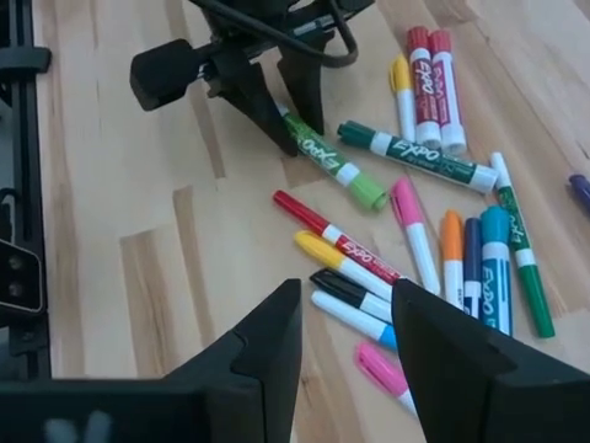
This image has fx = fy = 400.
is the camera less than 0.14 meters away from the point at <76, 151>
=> no
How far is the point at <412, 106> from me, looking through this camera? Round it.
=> 0.32 meters
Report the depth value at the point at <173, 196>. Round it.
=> 0.31 meters
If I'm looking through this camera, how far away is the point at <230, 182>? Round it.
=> 0.31 meters
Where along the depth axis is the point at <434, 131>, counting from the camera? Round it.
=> 0.30 meters
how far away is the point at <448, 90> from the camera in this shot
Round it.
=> 0.31 meters
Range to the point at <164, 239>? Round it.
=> 0.30 meters
